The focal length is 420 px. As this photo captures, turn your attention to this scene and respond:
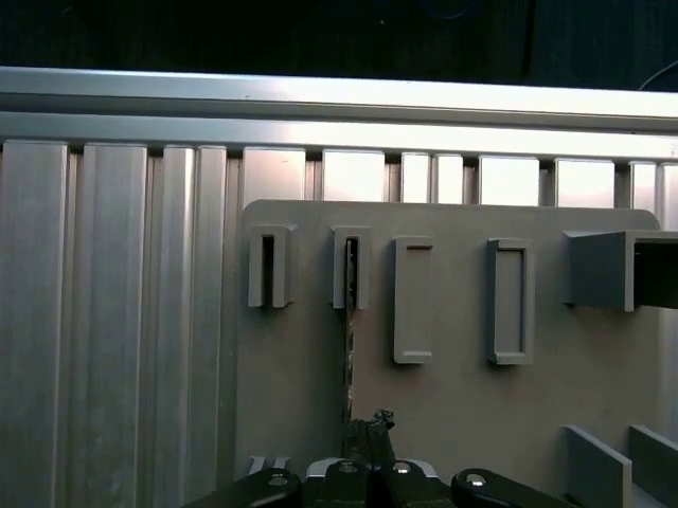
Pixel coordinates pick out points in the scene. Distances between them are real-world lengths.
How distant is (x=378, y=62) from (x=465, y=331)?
99.3cm

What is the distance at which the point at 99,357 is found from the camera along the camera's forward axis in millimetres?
204

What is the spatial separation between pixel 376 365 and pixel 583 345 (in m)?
0.103

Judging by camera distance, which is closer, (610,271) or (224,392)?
(610,271)

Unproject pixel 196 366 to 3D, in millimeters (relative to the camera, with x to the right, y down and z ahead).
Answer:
(-69, 53, 206)

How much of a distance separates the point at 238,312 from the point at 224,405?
1.84 inches

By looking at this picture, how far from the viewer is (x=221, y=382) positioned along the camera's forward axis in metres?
0.206

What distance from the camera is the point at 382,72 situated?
1044mm

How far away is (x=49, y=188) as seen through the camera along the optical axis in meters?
0.205

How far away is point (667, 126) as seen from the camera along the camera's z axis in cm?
21.6

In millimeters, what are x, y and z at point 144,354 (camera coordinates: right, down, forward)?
(-95, 46, 205)

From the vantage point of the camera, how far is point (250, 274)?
0.587ft

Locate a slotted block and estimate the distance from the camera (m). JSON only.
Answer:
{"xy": [351, 269], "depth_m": 0.181}

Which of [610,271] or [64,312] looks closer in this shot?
[610,271]

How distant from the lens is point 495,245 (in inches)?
7.74

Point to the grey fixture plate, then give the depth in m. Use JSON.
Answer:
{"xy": [455, 414], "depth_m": 0.203}

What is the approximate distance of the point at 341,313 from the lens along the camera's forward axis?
0.202 meters

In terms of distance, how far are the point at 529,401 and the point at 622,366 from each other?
1.97 inches
